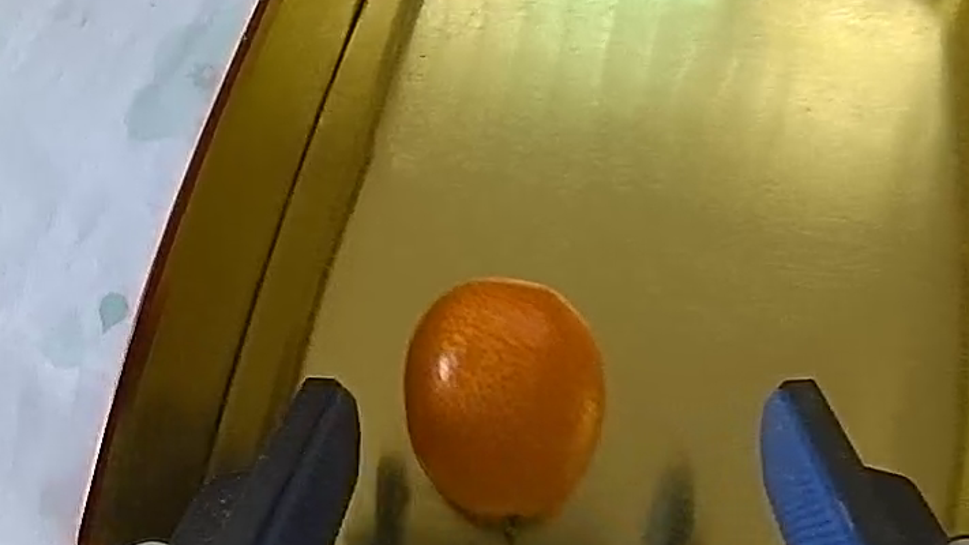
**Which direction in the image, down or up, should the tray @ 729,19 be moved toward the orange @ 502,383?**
down

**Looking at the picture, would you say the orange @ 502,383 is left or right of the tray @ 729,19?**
left

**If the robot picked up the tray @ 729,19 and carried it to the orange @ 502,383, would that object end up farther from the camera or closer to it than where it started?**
closer

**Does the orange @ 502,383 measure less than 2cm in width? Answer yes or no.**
no

